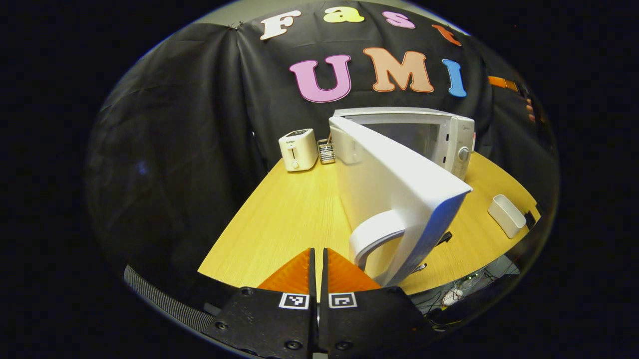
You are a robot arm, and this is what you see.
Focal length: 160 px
Operator: Does the camera see the point at (265, 214) at a greater distance than the point at (204, 262)?
Robot: Yes
Operator: Who's farther from the camera here, the point at (215, 236) or the point at (370, 180)? Answer in a sentence.
Robot: Comparing how far the point at (215, 236) and the point at (370, 180) are from the camera, the farther is the point at (215, 236).
Operator: Quick one: depth of the point at (373, 293)? Report lengths in cm. Tell me briefly.
Robot: The point at (373, 293) sits 6.3 centimeters from the camera.
